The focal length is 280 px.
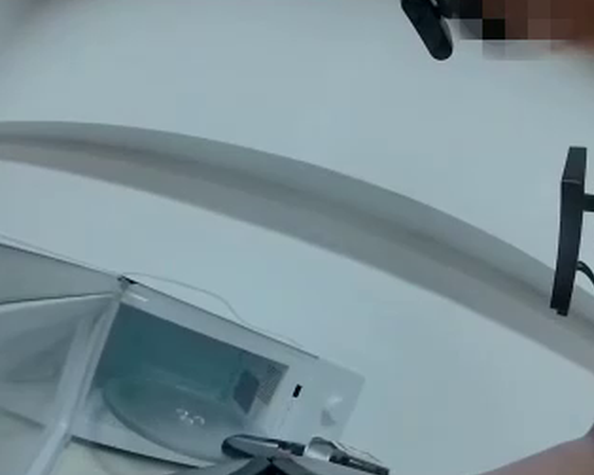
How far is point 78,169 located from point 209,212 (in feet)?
2.357

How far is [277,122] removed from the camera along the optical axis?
0.871 meters

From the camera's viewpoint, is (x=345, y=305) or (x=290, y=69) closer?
(x=345, y=305)

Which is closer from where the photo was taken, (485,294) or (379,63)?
(485,294)

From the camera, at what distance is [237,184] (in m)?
0.991

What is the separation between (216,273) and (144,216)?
368 millimetres

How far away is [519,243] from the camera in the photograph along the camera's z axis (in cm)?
70.4

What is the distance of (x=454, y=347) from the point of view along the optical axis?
751 mm

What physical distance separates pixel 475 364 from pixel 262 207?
82.5 centimetres

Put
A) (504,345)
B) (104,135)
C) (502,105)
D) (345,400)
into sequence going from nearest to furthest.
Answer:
(345,400) → (504,345) → (502,105) → (104,135)

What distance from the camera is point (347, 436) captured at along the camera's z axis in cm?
66.0

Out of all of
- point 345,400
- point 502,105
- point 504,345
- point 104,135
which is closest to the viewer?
point 345,400

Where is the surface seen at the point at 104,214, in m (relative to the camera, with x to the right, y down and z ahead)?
(-0.726, -0.122, 0.984)

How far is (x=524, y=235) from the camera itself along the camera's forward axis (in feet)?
2.337

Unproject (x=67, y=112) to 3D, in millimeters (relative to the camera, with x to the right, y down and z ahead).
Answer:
(-940, -595, 1016)

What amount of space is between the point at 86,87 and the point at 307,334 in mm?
1369

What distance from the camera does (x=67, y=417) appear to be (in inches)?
9.27

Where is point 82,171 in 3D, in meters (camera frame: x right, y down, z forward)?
(-0.915, -0.341, 1.088)

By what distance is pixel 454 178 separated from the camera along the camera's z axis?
777 mm

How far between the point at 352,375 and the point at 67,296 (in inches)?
17.44

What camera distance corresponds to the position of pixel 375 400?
0.699 metres

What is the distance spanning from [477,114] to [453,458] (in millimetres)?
1066

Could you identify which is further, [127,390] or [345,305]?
[345,305]
